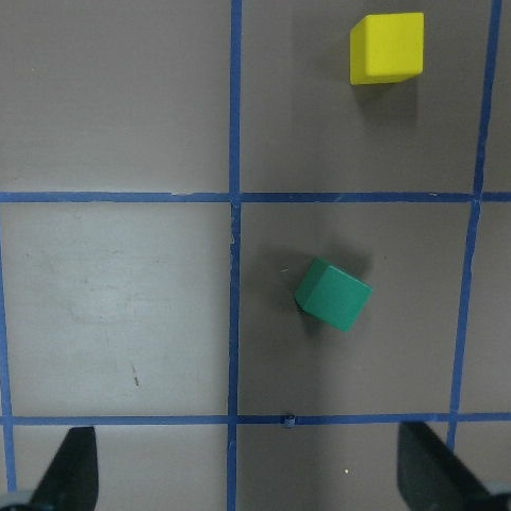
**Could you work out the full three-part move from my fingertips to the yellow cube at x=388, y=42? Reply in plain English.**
14.0 cm to the right, 20.9 cm up and 28.4 cm forward to reach the yellow cube at x=388, y=42.

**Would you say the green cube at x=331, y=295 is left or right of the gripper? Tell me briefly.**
My answer: right.

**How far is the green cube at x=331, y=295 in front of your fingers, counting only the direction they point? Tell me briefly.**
29.4 cm ahead.

